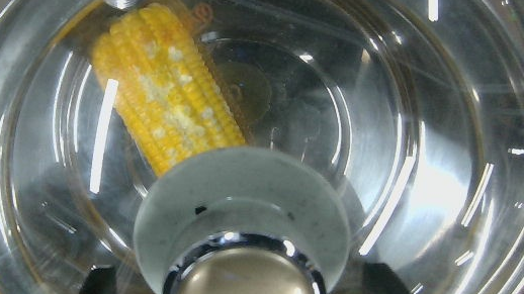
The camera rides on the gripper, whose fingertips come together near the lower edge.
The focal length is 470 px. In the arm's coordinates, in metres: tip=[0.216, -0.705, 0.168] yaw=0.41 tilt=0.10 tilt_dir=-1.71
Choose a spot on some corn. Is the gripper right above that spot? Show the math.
Corn: at (172, 106)
Going straight down, the gripper lands at: (236, 280)
Gap right in the image ≈ -0.027 m
Gap up in the image ≈ 0.049 m
Image right, in the arm's axes = (cos(yaw), sin(yaw)) = (cos(0.41), sin(0.41)) = (0.917, 0.399)
Image up, in the arm's axes = (-sin(yaw), cos(yaw)) = (-0.399, 0.917)
Move = gap right × image right + gap up × image up = -0.027 × (0.917, 0.399) + 0.049 × (-0.399, 0.917) = (-0.044, 0.034) m
Goal = tip + move = (0.216, -0.705) + (-0.044, 0.034) = (0.172, -0.671) m
Length of the move = √((-0.044)² + 0.034²) = 0.056 m
Lined up (within 0.02 m)? 0.056 ≥ 0.02, so no
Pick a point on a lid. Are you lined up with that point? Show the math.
Lid: at (320, 17)
Going straight down, the gripper lands at: (236, 280)
Gap right in the image ≈ 0.046 m
Gap up in the image ≈ 0.087 m
Image right, in the arm's axes = (cos(yaw), sin(yaw)) = (cos(0.41), sin(0.41)) = (0.917, 0.399)
Image up, in the arm's axes = (-sin(yaw), cos(yaw)) = (-0.399, 0.917)
Move = gap right × image right + gap up × image up = 0.046 × (0.917, 0.399) + 0.087 × (-0.399, 0.917) = (0.007, 0.098) m
Goal = tip + move = (0.216, -0.705) + (0.007, 0.098) = (0.223, -0.607) m
Length of the move = √(0.007² + 0.098²) = 0.098 m
Lined up (within 0.02 m)? 0.098 ≥ 0.02, so no
